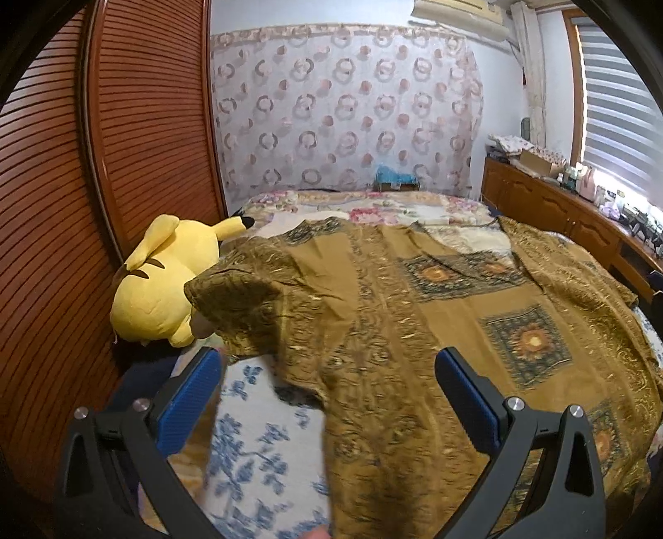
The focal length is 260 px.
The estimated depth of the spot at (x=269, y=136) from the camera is 179.1cm.
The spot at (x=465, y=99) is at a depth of 152.8cm.
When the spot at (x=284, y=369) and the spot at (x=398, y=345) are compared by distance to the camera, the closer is the spot at (x=284, y=369).
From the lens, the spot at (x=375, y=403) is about 16.0cm away.
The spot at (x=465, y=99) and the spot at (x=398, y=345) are 230.5cm apart.
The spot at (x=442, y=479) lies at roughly 10.1cm from the camera.
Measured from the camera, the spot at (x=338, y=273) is 25.9cm away.
